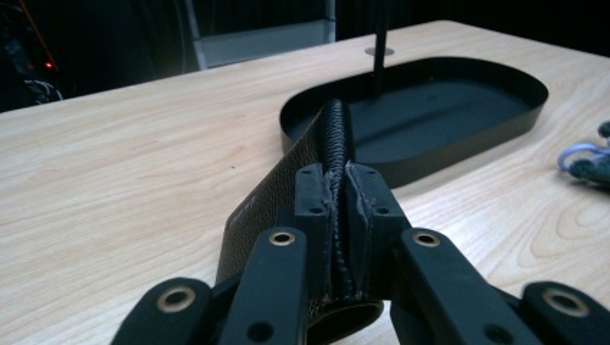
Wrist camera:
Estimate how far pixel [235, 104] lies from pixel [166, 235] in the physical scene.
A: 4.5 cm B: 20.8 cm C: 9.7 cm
B
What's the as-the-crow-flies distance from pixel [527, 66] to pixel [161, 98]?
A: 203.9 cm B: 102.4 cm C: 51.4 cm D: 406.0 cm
C
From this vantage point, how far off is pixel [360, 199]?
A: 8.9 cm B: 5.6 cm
A
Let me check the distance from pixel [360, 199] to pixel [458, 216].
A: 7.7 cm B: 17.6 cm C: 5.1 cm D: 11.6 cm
B
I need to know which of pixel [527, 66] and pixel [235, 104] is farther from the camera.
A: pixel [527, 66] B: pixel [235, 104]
A
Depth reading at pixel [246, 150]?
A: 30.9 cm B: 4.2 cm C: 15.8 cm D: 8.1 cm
A
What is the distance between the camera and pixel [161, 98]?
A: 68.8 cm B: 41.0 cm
B
